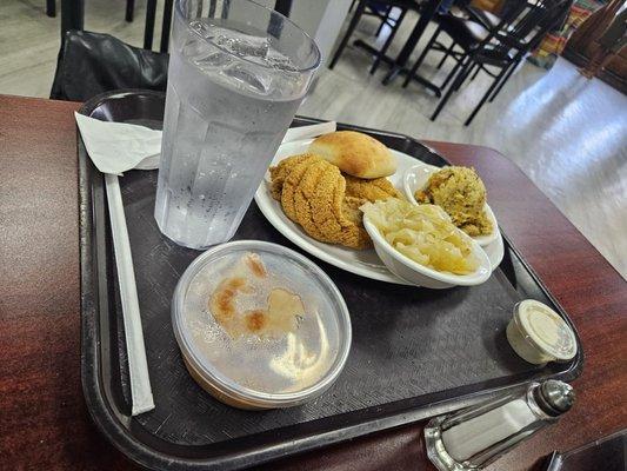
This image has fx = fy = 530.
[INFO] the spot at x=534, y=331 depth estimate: 19 inches
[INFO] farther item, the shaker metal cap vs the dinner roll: the dinner roll
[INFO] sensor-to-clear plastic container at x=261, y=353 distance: 14 inches
